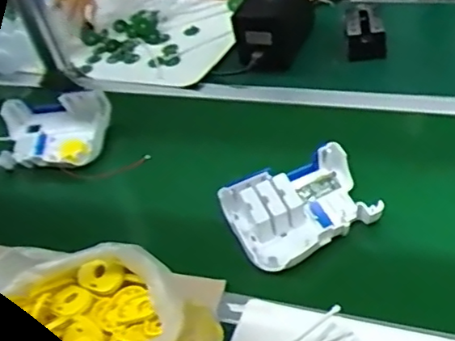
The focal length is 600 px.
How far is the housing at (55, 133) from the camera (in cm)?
97.8
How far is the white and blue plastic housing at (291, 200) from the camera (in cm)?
79.8
